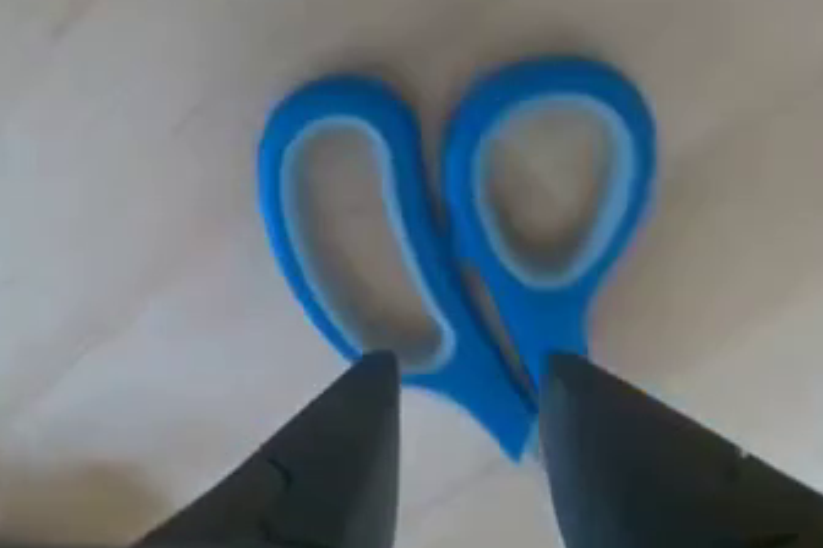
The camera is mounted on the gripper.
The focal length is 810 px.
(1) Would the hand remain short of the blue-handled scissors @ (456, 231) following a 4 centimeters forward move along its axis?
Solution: Yes.
